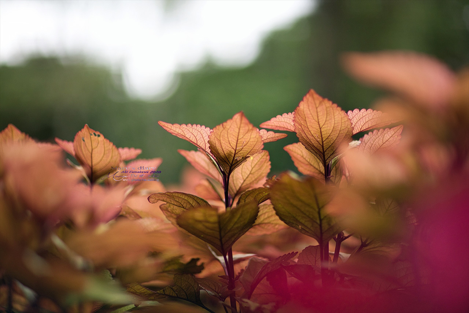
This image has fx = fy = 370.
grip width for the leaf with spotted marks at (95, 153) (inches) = 1.6
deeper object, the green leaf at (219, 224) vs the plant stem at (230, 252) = plant stem
